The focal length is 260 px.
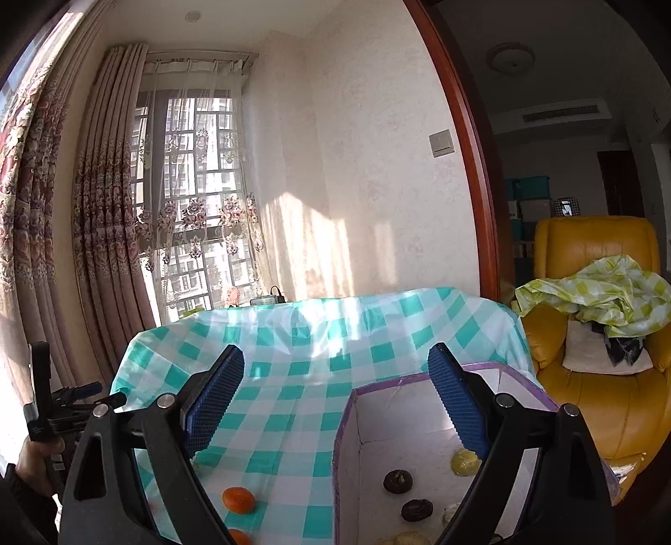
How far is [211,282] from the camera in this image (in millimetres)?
1454

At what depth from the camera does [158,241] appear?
1119 mm

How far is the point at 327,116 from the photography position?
1.193 meters

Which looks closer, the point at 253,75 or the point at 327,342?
the point at 327,342

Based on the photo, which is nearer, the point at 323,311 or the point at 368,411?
the point at 368,411

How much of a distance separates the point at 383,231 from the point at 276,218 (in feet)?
1.915

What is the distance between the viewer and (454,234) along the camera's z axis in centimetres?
82.7

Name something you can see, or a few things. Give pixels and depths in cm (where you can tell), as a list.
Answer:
- orange (237, 499)
- yellow fruit (462, 461): 25.4 cm
- yellow armchair (599, 400)

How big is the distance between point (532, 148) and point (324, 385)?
182.90 inches

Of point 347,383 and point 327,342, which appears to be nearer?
point 347,383

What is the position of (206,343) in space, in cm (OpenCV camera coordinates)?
(-40.2, 20.0, 70.8)

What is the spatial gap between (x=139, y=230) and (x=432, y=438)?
4.680 feet

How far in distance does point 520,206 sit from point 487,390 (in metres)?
4.274

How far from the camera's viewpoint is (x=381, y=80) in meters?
0.874

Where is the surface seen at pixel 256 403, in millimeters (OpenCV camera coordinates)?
(-185, 286, 519)

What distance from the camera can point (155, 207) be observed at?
1.089 metres

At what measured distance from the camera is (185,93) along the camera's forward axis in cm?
110.8

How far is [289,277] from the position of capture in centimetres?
132.8
